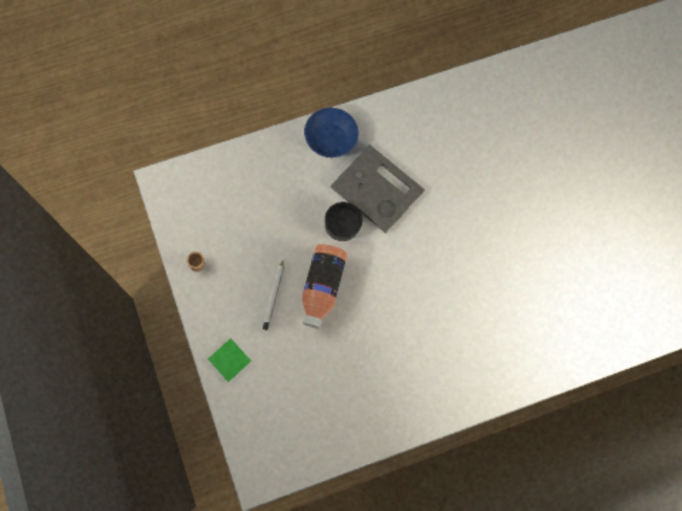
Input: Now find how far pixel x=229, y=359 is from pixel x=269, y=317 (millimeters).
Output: about 99 mm
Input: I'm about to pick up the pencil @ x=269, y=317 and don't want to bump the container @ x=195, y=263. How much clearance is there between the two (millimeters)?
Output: about 126 mm
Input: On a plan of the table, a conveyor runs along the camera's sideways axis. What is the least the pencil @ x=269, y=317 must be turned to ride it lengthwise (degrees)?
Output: about 77°
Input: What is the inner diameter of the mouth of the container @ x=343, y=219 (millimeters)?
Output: about 64 mm
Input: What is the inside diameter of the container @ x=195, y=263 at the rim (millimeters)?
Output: about 24 mm
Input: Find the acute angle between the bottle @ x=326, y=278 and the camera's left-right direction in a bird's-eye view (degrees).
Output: about 76°
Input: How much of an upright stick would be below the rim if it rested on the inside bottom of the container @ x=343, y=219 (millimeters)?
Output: about 25 mm
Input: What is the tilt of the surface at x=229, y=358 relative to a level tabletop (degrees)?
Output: about 0°
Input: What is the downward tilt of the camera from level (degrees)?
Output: about 74°
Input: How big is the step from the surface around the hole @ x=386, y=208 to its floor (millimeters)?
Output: about 6 mm
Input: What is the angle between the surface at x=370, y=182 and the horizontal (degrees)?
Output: about 1°
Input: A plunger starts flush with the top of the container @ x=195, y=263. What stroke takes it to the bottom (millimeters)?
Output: about 25 mm
